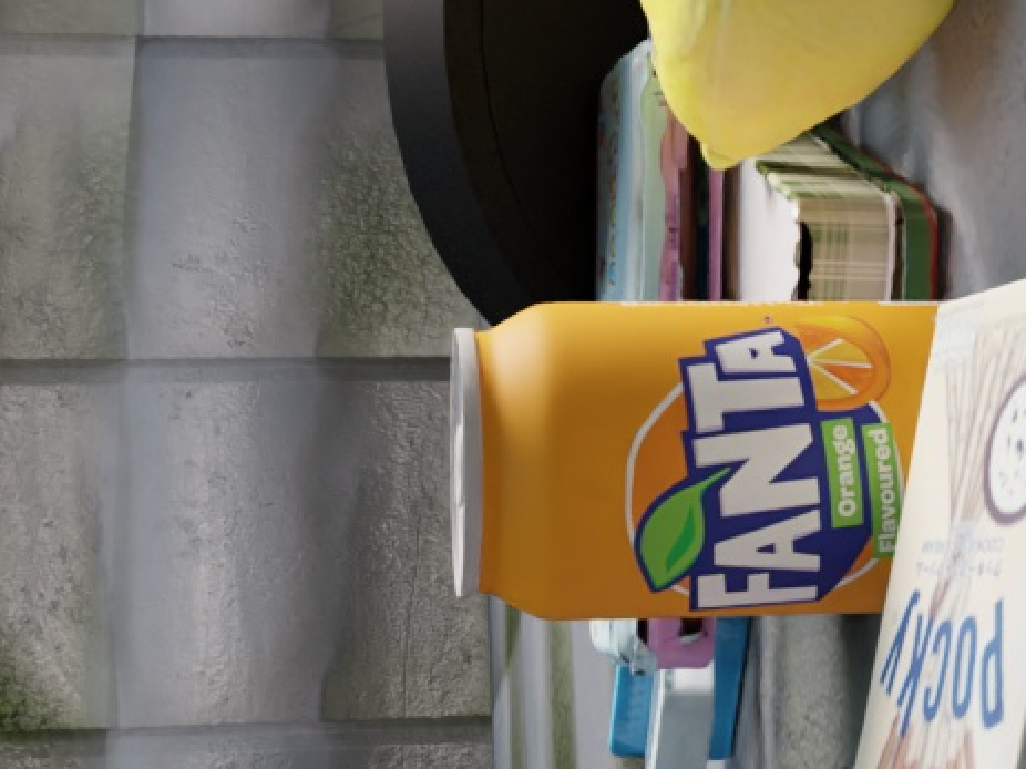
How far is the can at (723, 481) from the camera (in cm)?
51.1
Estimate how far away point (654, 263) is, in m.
0.68
